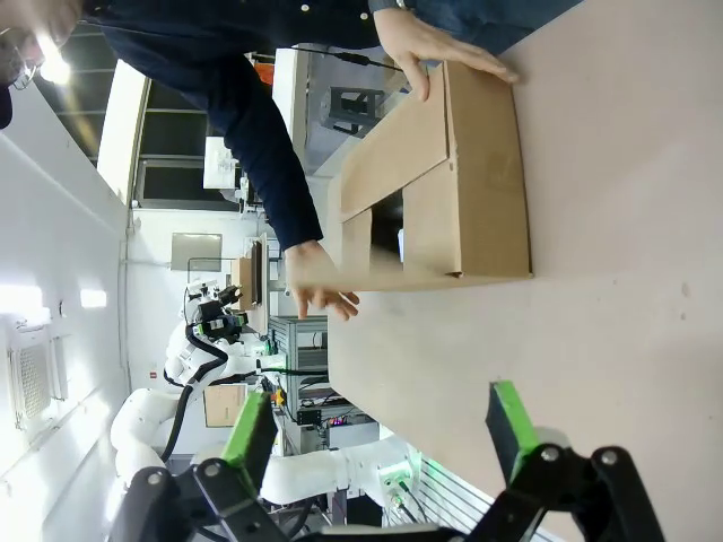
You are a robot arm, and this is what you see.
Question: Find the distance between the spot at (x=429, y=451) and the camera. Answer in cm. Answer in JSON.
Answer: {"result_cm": 63.7}

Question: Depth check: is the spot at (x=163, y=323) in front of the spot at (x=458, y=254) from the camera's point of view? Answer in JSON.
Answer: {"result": false}

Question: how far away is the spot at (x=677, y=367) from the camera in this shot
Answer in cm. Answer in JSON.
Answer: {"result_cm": 26.6}

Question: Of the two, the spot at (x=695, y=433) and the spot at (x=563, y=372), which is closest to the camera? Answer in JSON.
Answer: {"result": "spot at (x=695, y=433)"}

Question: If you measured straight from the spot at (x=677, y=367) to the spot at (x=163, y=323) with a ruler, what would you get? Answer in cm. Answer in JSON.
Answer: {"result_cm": 549.8}

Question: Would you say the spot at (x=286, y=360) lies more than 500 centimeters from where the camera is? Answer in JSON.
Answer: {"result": false}

